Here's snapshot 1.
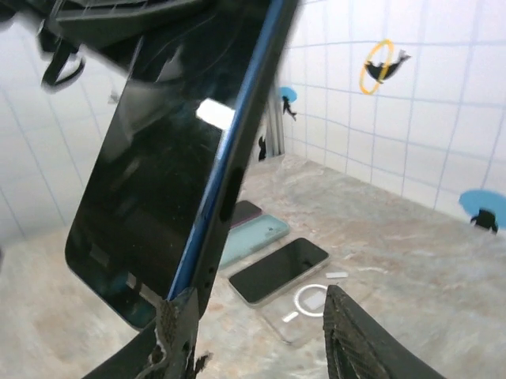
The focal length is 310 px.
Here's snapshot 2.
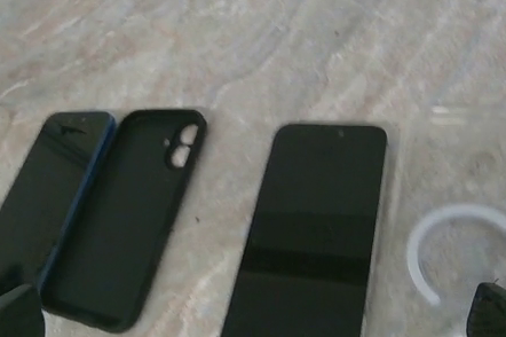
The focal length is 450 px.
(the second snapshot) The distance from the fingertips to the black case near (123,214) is 21.5 centimeters.
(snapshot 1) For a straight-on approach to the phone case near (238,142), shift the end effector 0.8 centimeters left and 4.4 centimeters up.
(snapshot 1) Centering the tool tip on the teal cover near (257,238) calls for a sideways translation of 0.5 centimeters left.
